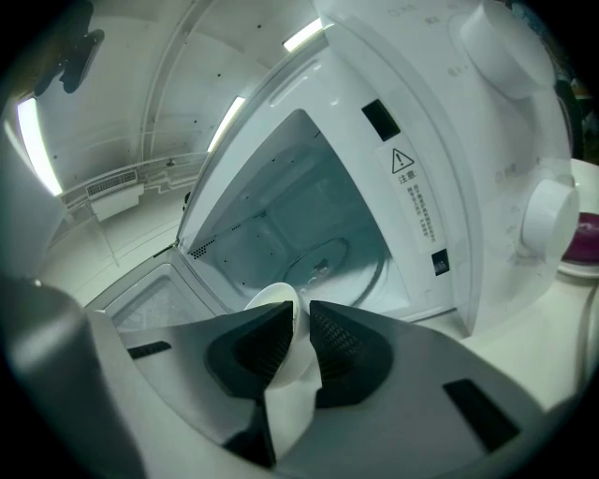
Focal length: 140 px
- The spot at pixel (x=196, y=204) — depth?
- 14.0 cm
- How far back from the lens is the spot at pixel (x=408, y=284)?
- 9.3 cm
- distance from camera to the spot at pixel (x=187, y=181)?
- 241.5 cm
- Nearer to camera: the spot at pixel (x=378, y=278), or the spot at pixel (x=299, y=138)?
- The spot at pixel (x=299, y=138)
